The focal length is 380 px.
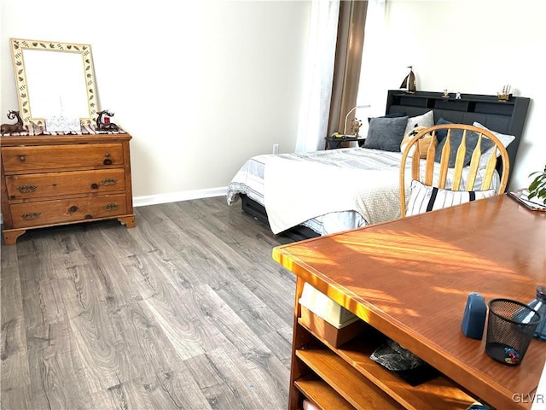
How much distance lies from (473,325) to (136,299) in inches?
76.8

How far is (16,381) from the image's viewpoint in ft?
5.27

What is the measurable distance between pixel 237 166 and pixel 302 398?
3.36m

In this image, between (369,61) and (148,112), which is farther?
(369,61)

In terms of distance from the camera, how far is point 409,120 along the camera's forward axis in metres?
3.93

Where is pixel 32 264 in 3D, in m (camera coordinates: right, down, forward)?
(-1.65, 0.41, 2.60)

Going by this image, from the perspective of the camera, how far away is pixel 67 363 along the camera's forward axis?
1727 millimetres

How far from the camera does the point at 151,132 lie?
148 inches

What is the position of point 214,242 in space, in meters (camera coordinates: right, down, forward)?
(-0.48, 0.30, 3.09)

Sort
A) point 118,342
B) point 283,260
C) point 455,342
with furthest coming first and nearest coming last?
point 118,342 > point 283,260 > point 455,342

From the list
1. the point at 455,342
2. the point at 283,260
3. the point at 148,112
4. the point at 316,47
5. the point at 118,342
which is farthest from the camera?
the point at 316,47

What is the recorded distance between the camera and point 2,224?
2881mm

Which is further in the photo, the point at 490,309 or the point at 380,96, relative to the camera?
the point at 380,96

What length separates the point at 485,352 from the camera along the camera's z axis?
72 cm

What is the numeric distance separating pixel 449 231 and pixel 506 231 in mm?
220

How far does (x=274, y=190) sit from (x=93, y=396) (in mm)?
1919

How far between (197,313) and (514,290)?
163 cm

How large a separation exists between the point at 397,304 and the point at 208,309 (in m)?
1.53

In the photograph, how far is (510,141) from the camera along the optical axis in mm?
3256

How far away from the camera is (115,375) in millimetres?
1670

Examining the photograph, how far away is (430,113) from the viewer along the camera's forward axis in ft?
12.8

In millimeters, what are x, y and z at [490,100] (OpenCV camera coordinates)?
(1996, -957, 3475)
